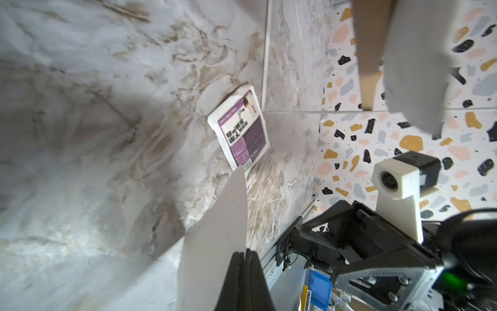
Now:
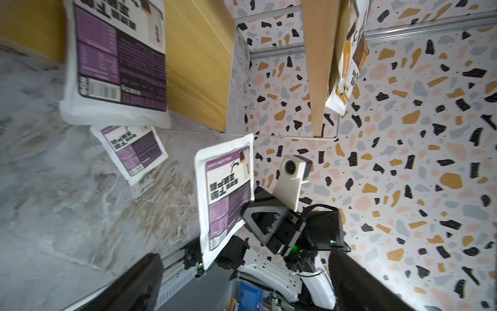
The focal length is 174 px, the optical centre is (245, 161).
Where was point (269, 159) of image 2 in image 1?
[353, 137]
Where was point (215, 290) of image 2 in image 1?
[294, 279]
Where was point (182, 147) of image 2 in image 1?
[277, 130]
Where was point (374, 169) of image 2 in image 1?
out of view
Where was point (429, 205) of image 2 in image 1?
out of view
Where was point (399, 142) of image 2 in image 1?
out of view
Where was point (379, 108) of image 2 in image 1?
out of view
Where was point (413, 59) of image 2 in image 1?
out of view
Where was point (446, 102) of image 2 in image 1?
out of view
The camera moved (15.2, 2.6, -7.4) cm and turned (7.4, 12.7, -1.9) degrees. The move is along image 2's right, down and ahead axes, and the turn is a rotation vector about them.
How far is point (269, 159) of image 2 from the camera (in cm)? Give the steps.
Match in image 1: (353, 137)
Lens distortion: small
Without the rotation = (353, 137) rotated by (-7.4, -12.7, 1.9) degrees = (305, 164)
Disparity in x = 305 − 269 = 36 px
Pixels from centre = 305 − 245 = 60 px
Depth = (focal length × move right − pixels from centre × move ahead) / disparity = (174 × 15.2 − 60 × (-7.4)) / 36 = (2644.8 − (-444)) / 36 = 3088.8 / 36 = 85.8 cm
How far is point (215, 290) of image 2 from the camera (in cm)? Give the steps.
Match in image 1: (294, 279)
Lens distortion: small, but non-square pixels can throw off triangulation
Estimated depth ≈ 71.6 cm
